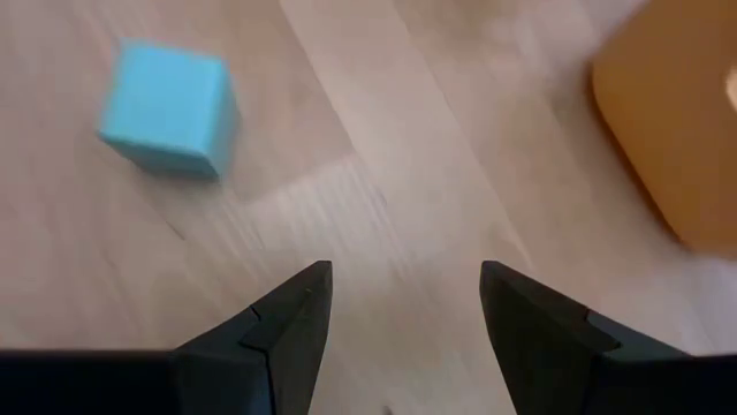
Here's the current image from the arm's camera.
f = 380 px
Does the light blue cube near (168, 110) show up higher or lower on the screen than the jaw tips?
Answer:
Higher
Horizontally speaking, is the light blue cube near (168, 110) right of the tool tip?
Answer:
No
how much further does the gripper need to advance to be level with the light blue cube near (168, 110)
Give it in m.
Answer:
0.014
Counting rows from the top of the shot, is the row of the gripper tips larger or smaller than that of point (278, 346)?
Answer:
Smaller
